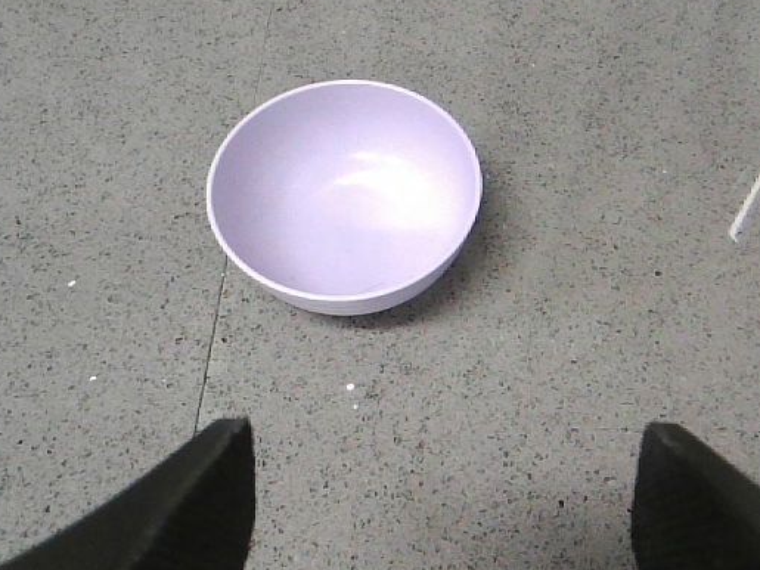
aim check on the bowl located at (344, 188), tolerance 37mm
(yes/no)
no
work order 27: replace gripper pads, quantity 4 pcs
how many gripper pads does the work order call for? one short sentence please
the work order calls for 4 pcs.
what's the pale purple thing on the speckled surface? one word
bowl
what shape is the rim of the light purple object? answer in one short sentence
its rim is round.
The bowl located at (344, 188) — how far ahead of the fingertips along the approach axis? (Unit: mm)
approx. 299mm
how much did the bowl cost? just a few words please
can't tell from the photo
